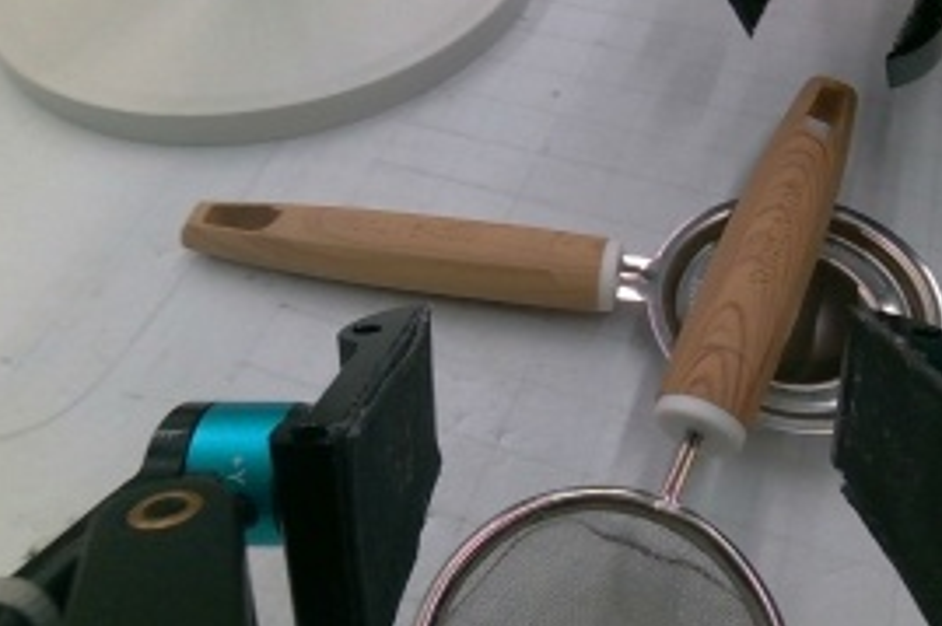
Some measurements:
<question>Please tell me the depth of the handle at (x=499, y=264) as seen from the camera.</question>
<answer>That's 19.2 centimetres.</answer>
<question>Please work out how wide the handle at (x=499, y=264) is.</question>
<answer>About 1.9 centimetres.</answer>
